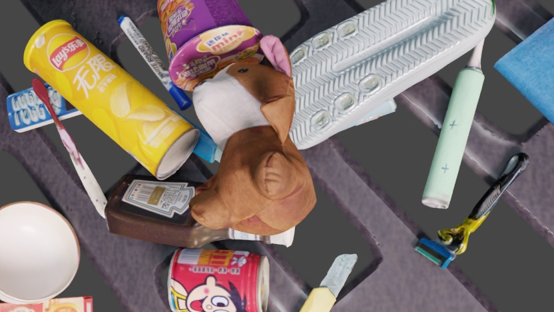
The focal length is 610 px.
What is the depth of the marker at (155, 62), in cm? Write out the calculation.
Opposite edges: (120, 16), (188, 108)
True span across the view: about 13.6 cm
Span in pixels = sqrt((188 - 120)^2 + (108 - 16)^2) = 114 px
Depth = focal length * true span / span in pixels = 610 * 13.6 / 114 = 72.8 cm
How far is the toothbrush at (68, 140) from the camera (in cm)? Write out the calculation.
Opposite edges: (33, 78), (105, 214)
True span across the view: about 17.9 cm
Span in pixels = sqrt((105 - 33)^2 + (214 - 78)^2) = 154 px
Depth = focal length * true span / span in pixels = 610 * 17.9 / 154 = 70.9 cm
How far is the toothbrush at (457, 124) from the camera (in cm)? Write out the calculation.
Opposite edges: (480, 42), (433, 207)
True span across the view: about 17.5 cm
Span in pixels = sqrt((480 - 433)^2 + (207 - 42)^2) = 172 px
Depth = focal length * true span / span in pixels = 610 * 17.5 / 172 = 62.1 cm
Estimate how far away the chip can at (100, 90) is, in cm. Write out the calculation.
Opposite edges: (35, 33), (186, 161)
True span across the view: about 22.0 cm
Span in pixels = sqrt((186 - 35)^2 + (161 - 33)^2) = 198 px
Depth = focal length * true span / span in pixels = 610 * 22.0 / 198 = 67.8 cm
